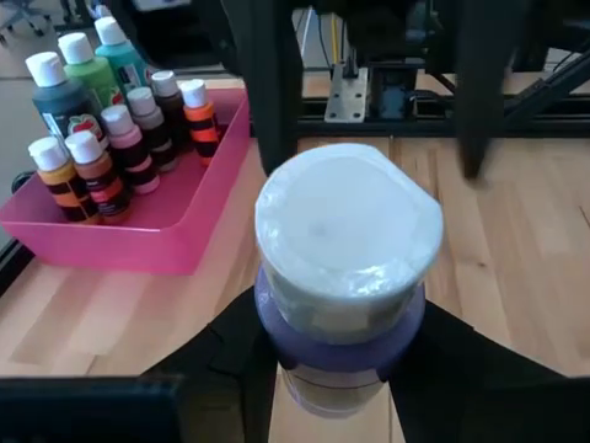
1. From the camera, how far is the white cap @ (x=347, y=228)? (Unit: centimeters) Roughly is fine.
5 centimeters.
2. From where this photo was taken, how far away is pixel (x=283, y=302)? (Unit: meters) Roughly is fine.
0.06 meters.
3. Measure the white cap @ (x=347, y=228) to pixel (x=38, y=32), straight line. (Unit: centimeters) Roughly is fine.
480 centimeters.
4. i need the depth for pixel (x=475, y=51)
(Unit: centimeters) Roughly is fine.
9 centimeters.
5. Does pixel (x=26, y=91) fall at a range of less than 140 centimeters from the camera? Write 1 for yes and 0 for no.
0
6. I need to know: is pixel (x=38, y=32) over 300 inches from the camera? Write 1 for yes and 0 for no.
0
